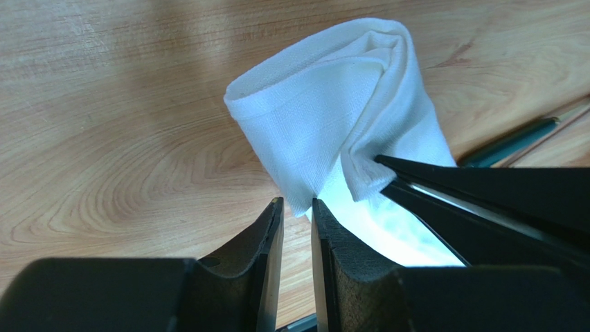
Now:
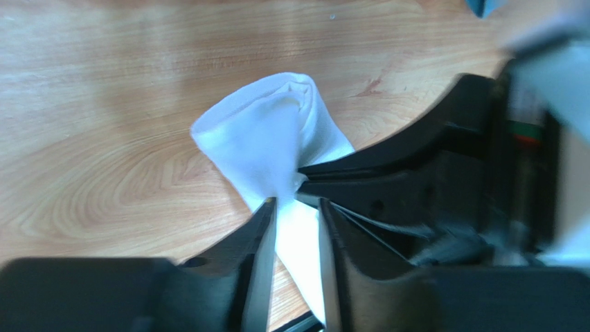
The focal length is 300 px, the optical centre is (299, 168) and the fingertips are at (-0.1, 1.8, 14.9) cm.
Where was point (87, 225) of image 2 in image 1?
[117, 220]
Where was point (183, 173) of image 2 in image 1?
[218, 165]
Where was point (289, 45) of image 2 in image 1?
[352, 2]
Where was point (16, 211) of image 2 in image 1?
[43, 209]
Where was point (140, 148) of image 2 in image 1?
[167, 140]
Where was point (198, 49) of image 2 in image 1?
[230, 14]
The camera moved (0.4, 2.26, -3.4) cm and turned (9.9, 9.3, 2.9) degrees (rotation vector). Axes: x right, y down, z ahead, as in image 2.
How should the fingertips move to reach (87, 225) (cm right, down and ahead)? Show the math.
In image 1: (117, 220)
Lens distortion: small
Corrected for the turn = (117, 220) rotated by (-9.9, -9.3, -2.9) degrees = (34, 299)
Disparity in y = 299 - 225 = 74 px
Pixels from centre = 299 - 168 = 131 px
Depth = (focal length * move down - pixels from centre * move ahead) / disparity = (300 * 2.26 - 131 * (-3.4)) / 74 = (678 - (-445.4)) / 74 = 1123.4 / 74 = 15.2 cm
Right of the camera = (x - centre x) * depth / focal length = (87 - 299) * 15.2 / 300 = -10.7 cm
Down from the camera = (y - centre y) * depth / focal length = (225 - 168) * 15.2 / 300 = 2.9 cm
From the fingertips = (right, down, depth) - fingertips = (-10.7, 2.9, 15.2) - (-0.1, 1.8, 14.9) = (-10.6, 1.1, 0.3) cm
Between the fingers? no
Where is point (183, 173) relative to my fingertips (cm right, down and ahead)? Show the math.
In image 1: (218, 165)
Lens distortion: small
Corrected for the turn = (218, 165) rotated by (-9.9, -9.3, -2.9) degrees = (162, 225)
Disparity in y = 225 - 173 = 52 px
Pixels from centre = 225 - 168 = 57 px
Depth = (focal length * move down - pixels from centre * move ahead) / disparity = (300 * 2.26 - 57 * (-3.4)) / 52 = (678 - (-193.8)) / 52 = 871.8 / 52 = 16.8 cm
Right of the camera = (x - centre x) * depth / focal length = (183 - 299) * 16.8 / 300 = -6.5 cm
Down from the camera = (y - centre y) * depth / focal length = (173 - 168) * 16.8 / 300 = 0.3 cm
From the fingertips = (right, down, depth) - fingertips = (-6.5, 0.3, 16.8) - (-0.1, 1.8, 14.9) = (-6.4, -1.5, 1.9) cm
Between the fingers? no
